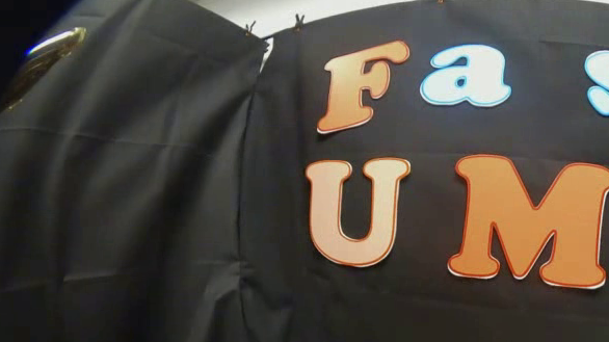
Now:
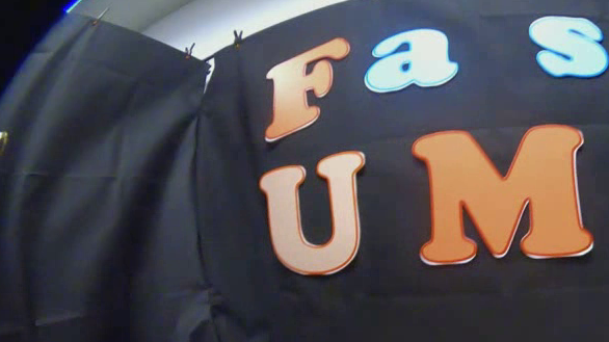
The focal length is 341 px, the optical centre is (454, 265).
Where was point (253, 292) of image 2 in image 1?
[282, 273]
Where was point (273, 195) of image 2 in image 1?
[318, 186]
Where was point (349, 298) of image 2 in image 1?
[374, 291]
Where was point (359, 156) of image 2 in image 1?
[405, 164]
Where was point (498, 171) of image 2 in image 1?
[531, 200]
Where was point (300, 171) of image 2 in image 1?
[347, 167]
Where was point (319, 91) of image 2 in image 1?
[375, 93]
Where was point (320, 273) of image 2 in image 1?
[352, 265]
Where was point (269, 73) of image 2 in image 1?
[328, 64]
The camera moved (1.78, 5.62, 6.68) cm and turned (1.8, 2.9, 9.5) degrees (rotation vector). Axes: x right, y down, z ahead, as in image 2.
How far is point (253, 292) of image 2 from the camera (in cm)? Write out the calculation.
In image 1: (282, 273)
Lens distortion: too large to triangulate
Depth: about 85.0 cm
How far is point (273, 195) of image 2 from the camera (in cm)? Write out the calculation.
In image 1: (318, 186)
Lens distortion: too large to triangulate
Depth: about 79.0 cm
